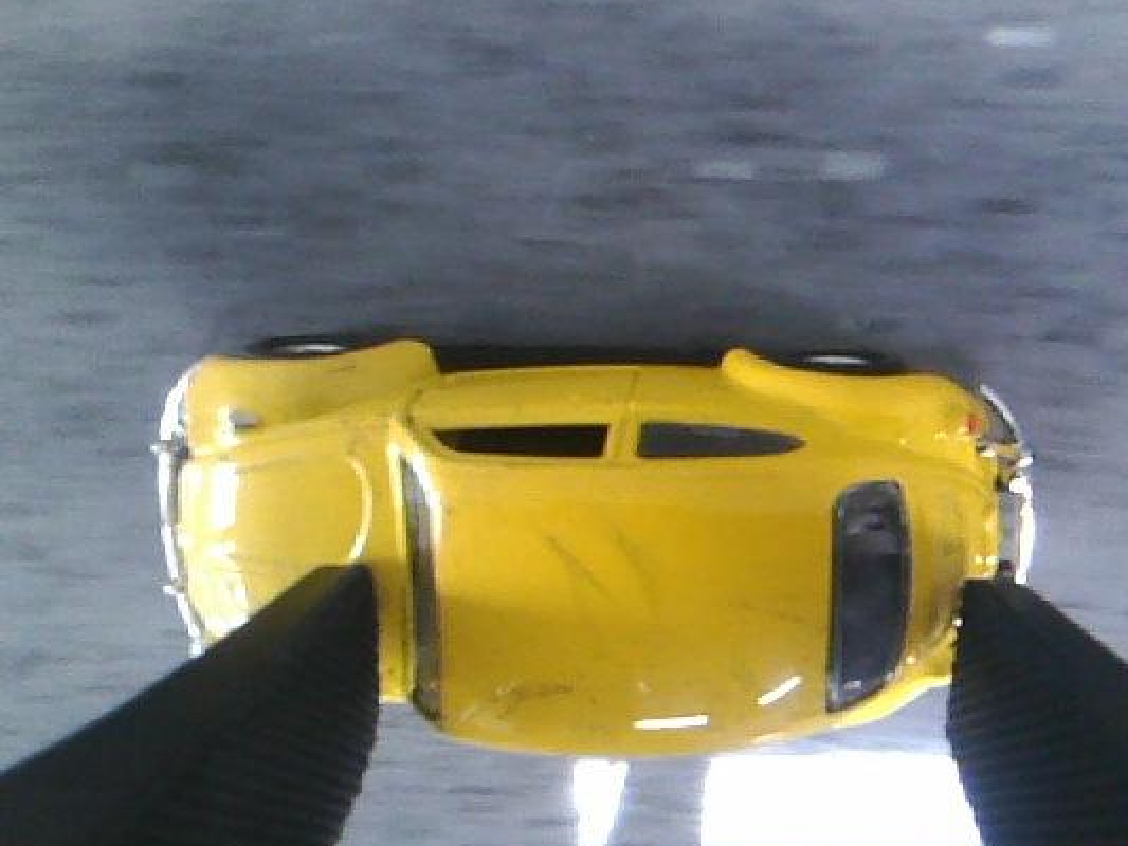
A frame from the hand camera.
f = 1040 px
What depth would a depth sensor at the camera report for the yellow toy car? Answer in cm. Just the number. 11
